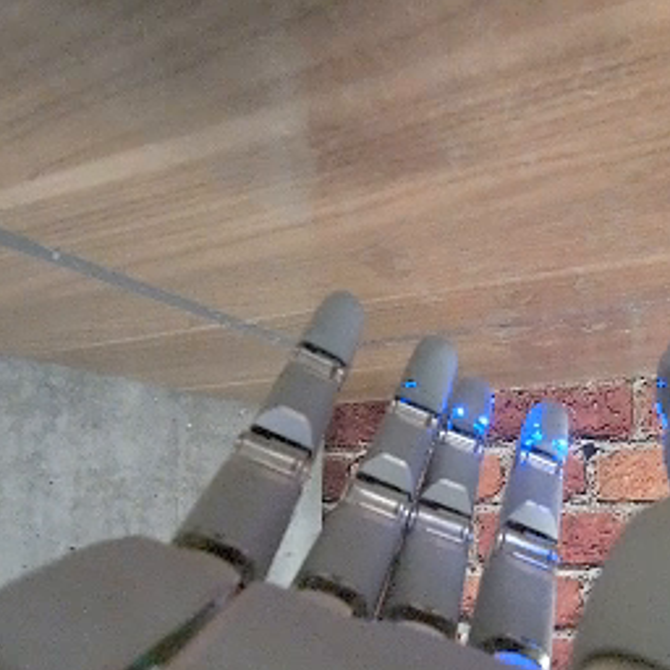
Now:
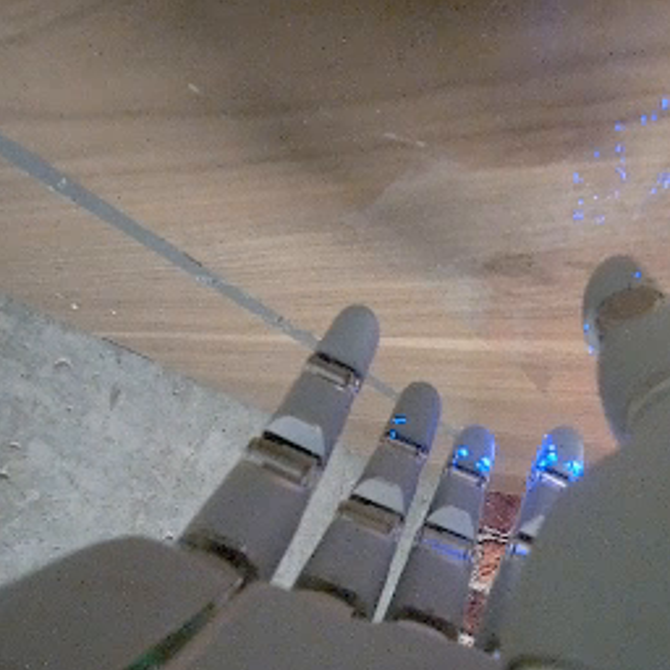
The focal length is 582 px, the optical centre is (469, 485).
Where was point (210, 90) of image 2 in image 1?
out of view
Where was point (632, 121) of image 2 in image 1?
out of view
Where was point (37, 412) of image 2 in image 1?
out of view
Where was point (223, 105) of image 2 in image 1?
out of view
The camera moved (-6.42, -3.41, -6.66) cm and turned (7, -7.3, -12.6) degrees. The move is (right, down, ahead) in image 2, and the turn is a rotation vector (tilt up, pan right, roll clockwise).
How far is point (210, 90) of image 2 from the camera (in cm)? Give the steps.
In image 1: out of view, so can't triangulate
Depth ≈ 15.7 cm
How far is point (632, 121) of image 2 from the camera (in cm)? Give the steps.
In image 1: out of view, so can't triangulate
Depth ≈ 13.9 cm
